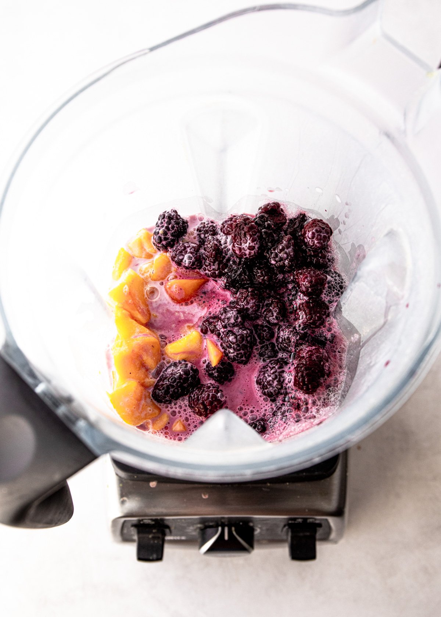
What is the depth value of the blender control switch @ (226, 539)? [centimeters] 67.7 centimetres
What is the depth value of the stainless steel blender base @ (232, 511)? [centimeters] 65.8 centimetres
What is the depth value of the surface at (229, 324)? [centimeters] 68.0 centimetres
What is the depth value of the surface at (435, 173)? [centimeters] 62.7 centimetres
